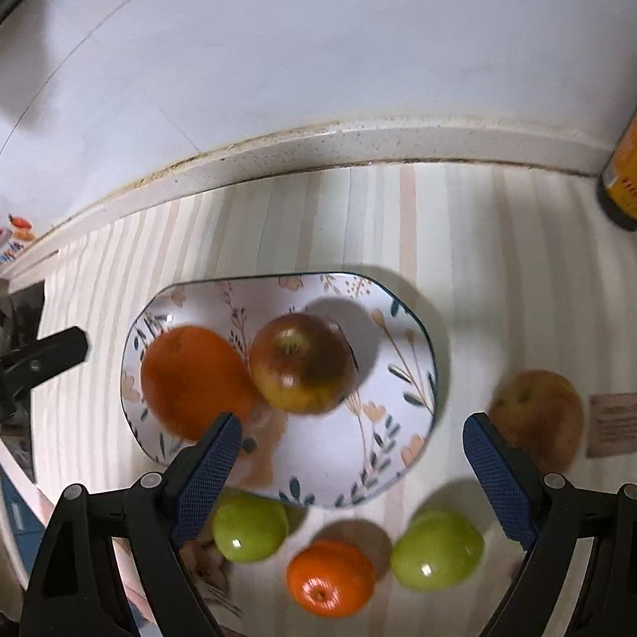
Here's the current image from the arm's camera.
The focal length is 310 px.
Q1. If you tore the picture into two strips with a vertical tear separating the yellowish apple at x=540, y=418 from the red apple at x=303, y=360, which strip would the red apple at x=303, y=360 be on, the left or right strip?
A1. Left

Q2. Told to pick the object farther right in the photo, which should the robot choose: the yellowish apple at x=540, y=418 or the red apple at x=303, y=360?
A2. The yellowish apple

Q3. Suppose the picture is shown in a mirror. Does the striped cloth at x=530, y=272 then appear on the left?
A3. Yes

